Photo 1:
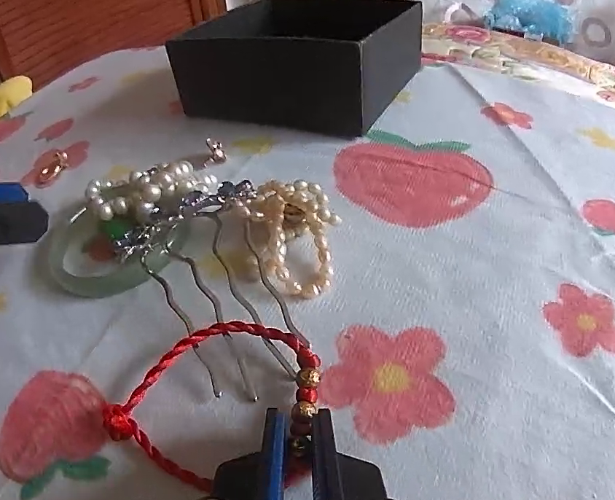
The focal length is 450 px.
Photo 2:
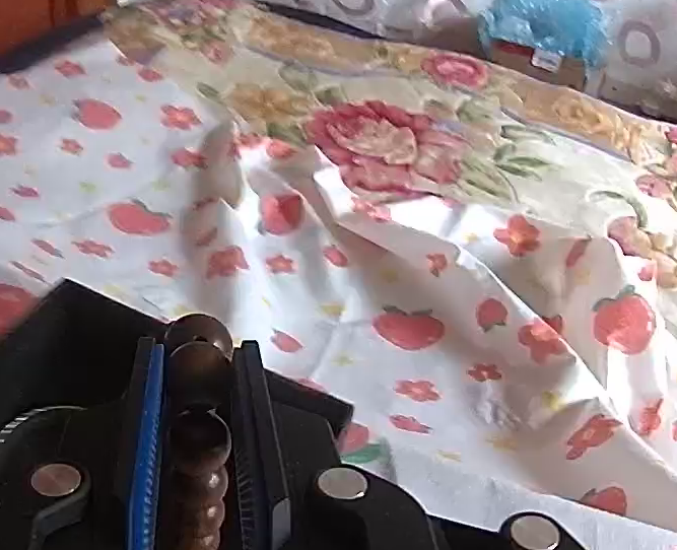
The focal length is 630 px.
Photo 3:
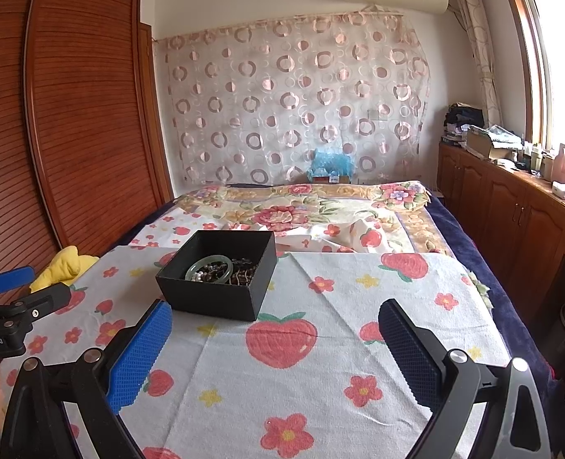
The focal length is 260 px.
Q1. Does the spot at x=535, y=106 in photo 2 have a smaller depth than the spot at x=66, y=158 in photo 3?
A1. no

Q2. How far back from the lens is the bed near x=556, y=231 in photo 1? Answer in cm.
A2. 18.1

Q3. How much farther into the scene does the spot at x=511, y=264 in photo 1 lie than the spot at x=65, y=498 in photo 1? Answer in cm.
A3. 5.8

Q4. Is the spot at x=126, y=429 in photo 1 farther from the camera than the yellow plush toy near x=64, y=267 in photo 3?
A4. no

